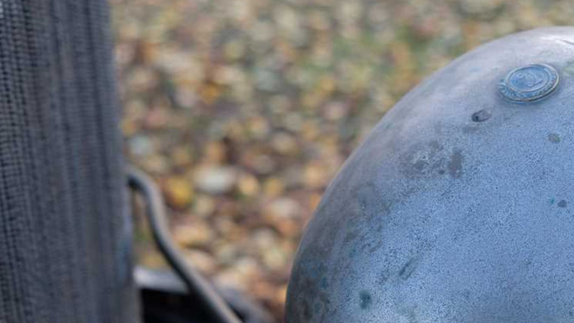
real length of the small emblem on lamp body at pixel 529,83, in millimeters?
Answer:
around 28 mm
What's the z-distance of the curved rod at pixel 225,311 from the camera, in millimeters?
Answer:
around 962 mm
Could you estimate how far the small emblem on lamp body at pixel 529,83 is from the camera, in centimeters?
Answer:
around 69.8 cm
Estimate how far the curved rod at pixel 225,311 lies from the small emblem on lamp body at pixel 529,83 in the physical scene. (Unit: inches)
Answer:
around 13.1 in
